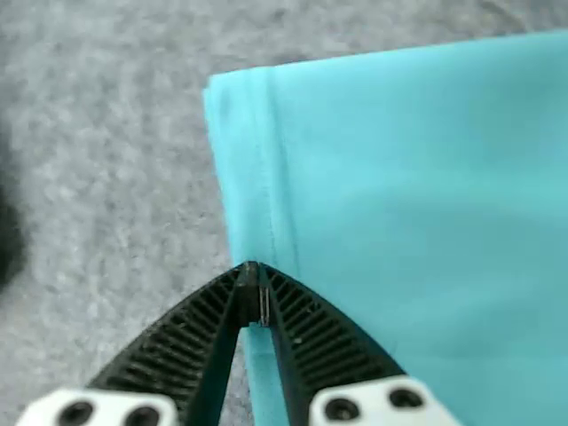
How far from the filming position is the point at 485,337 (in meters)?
0.12

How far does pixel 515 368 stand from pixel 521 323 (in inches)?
0.55

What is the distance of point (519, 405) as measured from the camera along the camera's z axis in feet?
0.40

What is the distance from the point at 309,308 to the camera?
102mm

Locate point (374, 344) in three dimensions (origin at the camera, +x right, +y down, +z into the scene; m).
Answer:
(0.022, 0.030, 0.089)

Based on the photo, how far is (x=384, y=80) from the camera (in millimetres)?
119

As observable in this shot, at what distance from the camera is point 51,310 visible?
5.31 inches

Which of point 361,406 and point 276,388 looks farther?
point 276,388

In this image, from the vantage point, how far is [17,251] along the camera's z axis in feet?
0.44

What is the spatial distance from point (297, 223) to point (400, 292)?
0.121 feet

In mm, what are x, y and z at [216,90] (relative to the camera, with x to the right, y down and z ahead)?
(-18, -36, 124)

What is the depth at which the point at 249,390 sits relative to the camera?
0.13m

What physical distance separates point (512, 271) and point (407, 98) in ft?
0.19

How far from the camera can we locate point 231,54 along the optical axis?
0.407ft

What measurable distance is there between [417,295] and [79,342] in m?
0.11

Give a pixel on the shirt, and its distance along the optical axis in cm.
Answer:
(408, 177), 11.9 cm
